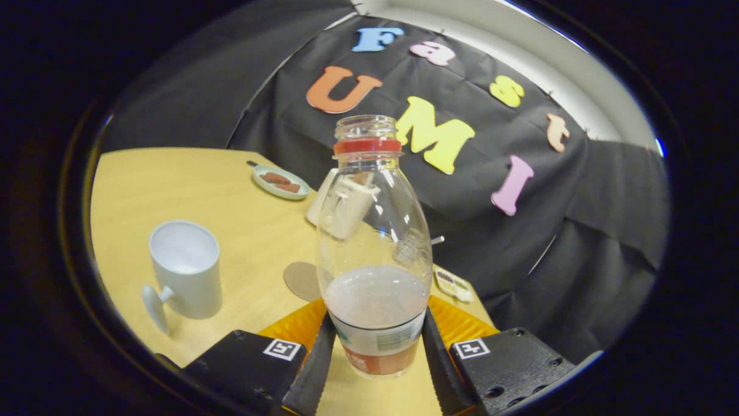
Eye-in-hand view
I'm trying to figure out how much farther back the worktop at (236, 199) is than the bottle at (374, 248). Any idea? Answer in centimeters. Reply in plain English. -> By about 32.0 cm.
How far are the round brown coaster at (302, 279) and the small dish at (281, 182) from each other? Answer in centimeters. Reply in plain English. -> It comes to 43.1 cm.
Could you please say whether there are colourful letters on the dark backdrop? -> Yes, there are.
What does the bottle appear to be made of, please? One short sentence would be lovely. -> The bottle appears to be made of clear plastic.
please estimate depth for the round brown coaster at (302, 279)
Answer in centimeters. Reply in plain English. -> I'd estimate 28.8 cm.
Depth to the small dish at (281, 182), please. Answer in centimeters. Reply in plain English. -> Depth: 60.6 cm.
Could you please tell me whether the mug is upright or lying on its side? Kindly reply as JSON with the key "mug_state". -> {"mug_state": "upright"}
